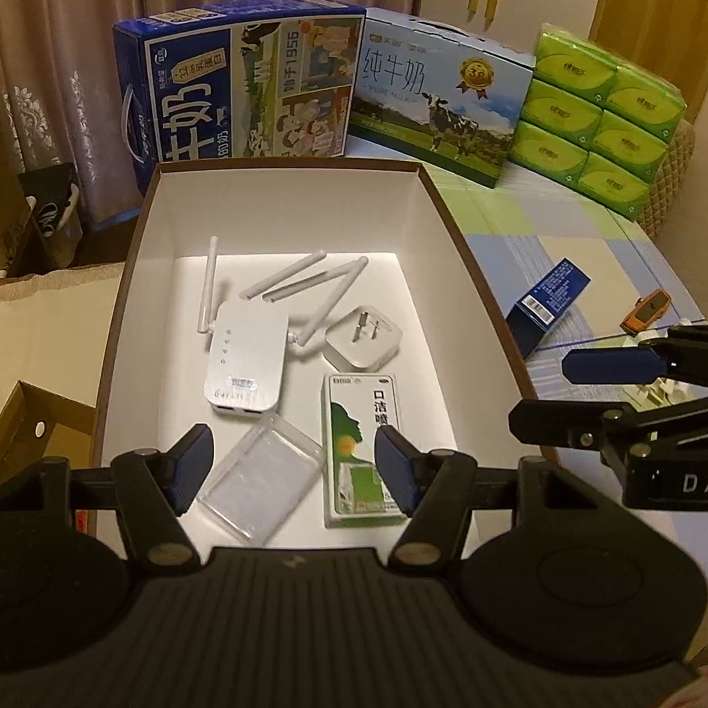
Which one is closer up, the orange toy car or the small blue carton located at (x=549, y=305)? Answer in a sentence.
Comparing how far the orange toy car and the small blue carton located at (x=549, y=305) are from the camera, the nearer is the small blue carton.
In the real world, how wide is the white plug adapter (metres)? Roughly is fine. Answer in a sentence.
In reality, the white plug adapter is 0.05 meters wide.
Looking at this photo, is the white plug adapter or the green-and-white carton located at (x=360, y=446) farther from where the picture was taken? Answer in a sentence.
Seen from the camera, of the white plug adapter and the green-and-white carton located at (x=360, y=446) the further one is the white plug adapter.
